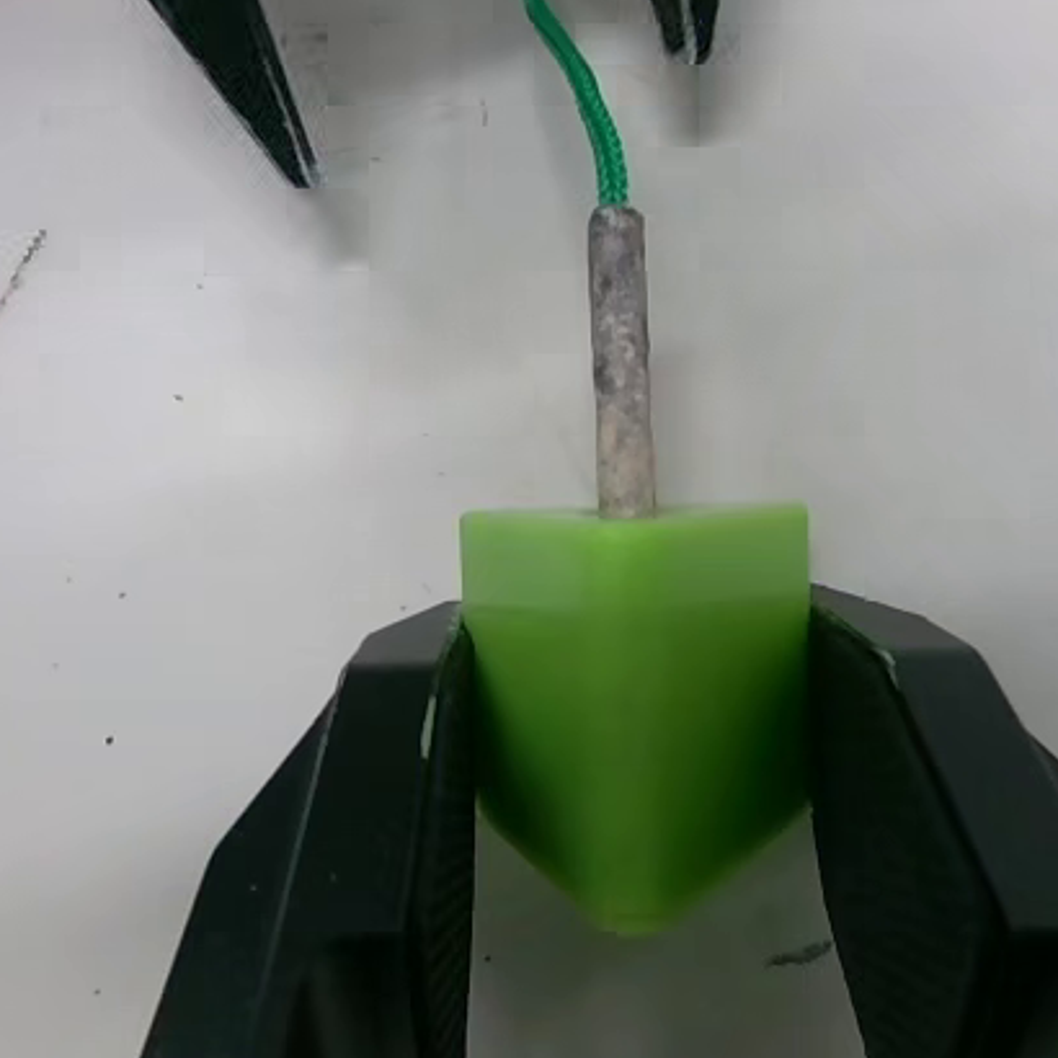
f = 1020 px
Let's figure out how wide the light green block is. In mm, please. 27
